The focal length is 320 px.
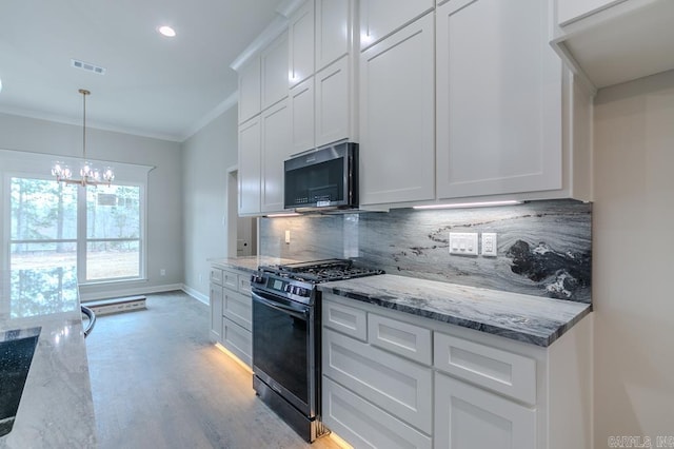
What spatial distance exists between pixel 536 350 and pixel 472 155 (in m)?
0.85

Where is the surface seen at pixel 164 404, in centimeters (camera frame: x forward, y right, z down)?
(236, -125, 131)

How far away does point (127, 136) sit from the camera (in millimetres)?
5902

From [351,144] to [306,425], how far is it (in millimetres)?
1752

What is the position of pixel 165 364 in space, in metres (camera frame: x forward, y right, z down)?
(3.05, -1.61, 1.31)

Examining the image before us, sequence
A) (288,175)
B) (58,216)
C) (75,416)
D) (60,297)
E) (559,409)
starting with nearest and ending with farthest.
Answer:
(75,416) < (559,409) < (60,297) < (288,175) < (58,216)

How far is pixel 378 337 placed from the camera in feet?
5.23

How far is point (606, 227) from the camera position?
142cm

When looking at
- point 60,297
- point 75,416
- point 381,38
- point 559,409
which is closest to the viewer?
point 75,416

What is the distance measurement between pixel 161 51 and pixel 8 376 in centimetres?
338

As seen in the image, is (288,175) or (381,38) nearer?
(381,38)

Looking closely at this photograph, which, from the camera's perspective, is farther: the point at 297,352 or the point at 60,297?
the point at 297,352

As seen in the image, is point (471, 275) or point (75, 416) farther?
point (471, 275)

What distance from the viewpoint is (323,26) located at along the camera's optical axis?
2.30 m

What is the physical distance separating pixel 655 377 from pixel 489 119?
4.10 ft

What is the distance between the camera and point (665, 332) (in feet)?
4.21

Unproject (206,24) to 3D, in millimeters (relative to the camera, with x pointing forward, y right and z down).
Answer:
(2877, -1153, -1770)

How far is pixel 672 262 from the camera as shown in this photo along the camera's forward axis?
50.2 inches

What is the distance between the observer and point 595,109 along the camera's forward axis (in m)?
1.45

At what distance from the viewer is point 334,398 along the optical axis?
6.10 feet

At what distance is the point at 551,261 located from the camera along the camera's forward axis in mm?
1534

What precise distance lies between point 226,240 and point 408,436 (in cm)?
380

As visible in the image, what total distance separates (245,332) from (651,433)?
255 cm
